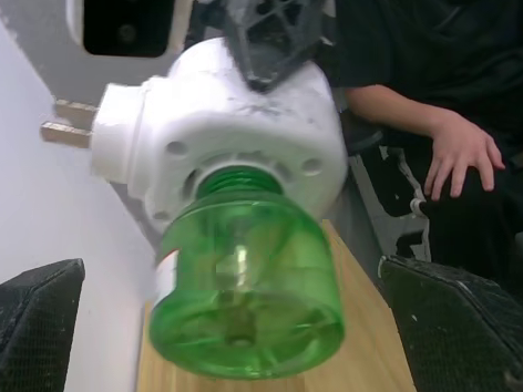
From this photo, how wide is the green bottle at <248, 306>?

3.9 cm

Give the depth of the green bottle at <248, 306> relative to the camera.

8.8 cm

